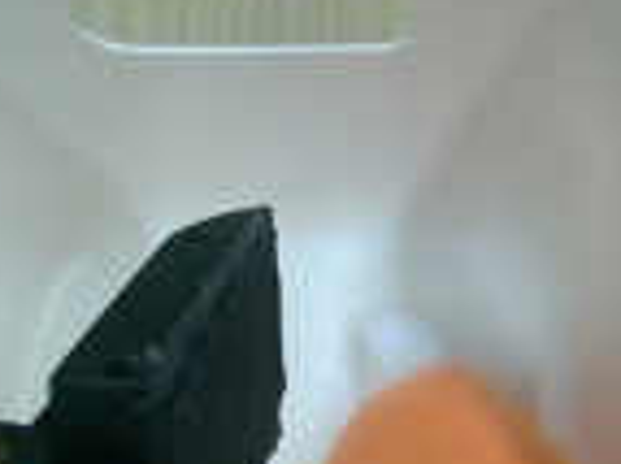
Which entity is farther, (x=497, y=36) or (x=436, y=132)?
(x=436, y=132)

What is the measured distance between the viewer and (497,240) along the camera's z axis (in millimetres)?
292

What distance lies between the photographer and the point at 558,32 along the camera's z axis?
217 mm

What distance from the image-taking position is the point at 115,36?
14.44 inches

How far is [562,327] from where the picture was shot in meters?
0.264

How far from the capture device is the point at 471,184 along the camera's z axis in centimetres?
28.1

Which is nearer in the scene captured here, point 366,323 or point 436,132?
point 436,132

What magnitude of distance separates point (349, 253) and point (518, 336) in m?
0.061

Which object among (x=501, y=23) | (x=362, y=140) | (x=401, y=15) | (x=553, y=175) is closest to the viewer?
(x=501, y=23)

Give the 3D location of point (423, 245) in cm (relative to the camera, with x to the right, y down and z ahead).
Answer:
(3.7, 0.4, 30.3)

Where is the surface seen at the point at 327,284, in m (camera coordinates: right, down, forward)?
(0.006, 0.016, 0.303)

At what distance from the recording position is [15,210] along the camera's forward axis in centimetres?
28.1

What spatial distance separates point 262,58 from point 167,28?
13.4 cm

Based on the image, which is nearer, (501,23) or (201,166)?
(501,23)

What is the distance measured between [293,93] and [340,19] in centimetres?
11.6

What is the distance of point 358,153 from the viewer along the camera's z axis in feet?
0.913

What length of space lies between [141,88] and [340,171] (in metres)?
0.063

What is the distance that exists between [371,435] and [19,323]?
0.111 metres

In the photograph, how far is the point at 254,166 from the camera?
0.941ft

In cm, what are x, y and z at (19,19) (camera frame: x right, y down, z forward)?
(-6.8, -5.1, 23.7)

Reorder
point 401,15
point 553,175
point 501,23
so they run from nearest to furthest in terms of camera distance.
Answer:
point 501,23 → point 553,175 → point 401,15

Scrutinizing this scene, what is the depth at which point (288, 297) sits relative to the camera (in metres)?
0.303

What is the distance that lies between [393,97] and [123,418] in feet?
0.637
